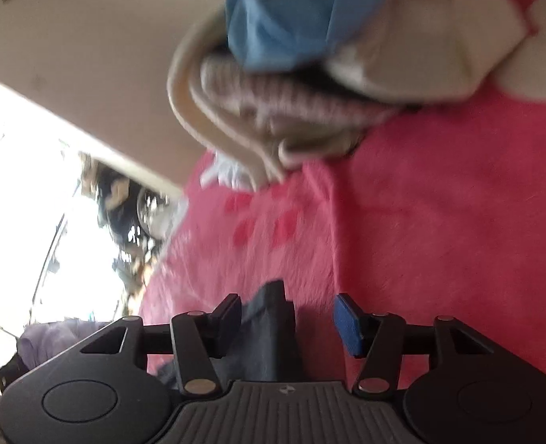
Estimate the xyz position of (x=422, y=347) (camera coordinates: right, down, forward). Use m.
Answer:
(0.045, 0.038, 0.077)

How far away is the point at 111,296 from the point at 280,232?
280.9cm

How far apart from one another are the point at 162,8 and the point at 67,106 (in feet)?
2.430

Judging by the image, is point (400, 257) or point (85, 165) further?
point (85, 165)

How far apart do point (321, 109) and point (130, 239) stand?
1959 mm

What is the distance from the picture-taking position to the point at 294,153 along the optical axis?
29.3cm

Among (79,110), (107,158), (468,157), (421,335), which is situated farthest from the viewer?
(107,158)

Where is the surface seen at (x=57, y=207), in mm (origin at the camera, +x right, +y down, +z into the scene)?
(-2284, -170, 2543)

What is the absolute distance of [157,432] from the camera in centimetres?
4.2

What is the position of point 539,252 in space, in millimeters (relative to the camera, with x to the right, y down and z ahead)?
(125, 14, 97)

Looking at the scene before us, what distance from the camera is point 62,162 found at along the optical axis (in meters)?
2.451

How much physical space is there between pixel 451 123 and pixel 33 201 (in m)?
3.487

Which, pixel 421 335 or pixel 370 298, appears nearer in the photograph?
pixel 421 335

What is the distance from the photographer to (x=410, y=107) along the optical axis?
0.195 metres

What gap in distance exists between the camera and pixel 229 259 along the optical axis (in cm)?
37.0

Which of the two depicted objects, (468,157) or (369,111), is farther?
(369,111)

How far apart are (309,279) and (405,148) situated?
0.127 meters

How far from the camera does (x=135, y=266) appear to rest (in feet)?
6.471

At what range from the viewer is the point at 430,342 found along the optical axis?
76 mm

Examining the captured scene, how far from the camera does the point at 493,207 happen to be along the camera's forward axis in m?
0.129

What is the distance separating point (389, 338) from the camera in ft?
0.247

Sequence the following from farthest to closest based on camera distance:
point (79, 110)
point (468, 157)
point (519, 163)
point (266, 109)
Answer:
point (79, 110) > point (266, 109) > point (468, 157) > point (519, 163)

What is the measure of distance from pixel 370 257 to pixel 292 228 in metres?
0.114
